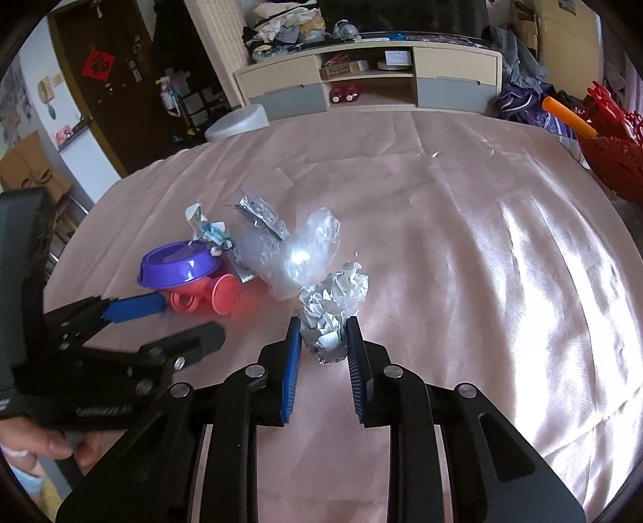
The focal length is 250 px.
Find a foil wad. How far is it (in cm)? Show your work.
Position in the image: (326, 304)
Edges: (313, 354), (341, 268)
Apparent size = √((341 − 313)² + (354 − 268)²) = 90 px
True size ≈ 4.4 cm
Depth = focal length × true size ÷ apparent size = 250 × 4.4 ÷ 90 = 12.2 cm
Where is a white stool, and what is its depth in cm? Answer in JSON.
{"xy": [251, 117], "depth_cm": 99.3}
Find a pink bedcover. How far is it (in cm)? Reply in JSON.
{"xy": [503, 267], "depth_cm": 13.5}
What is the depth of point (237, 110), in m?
1.133
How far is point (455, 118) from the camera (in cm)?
27.1
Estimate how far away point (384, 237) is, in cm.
17.5
